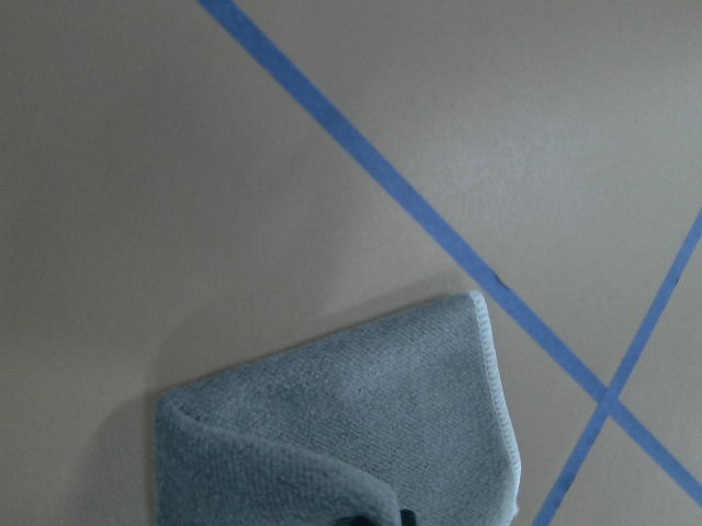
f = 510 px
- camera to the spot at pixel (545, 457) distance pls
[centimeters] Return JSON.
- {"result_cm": 25.7}
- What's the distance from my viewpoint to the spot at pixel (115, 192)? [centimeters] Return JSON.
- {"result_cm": 17.9}
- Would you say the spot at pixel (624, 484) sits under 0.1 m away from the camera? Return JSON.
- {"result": false}
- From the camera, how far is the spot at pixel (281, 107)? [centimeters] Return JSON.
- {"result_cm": 20.3}
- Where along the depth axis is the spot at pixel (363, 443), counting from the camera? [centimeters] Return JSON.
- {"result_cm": 20.9}
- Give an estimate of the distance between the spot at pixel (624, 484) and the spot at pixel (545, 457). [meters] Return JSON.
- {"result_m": 0.062}
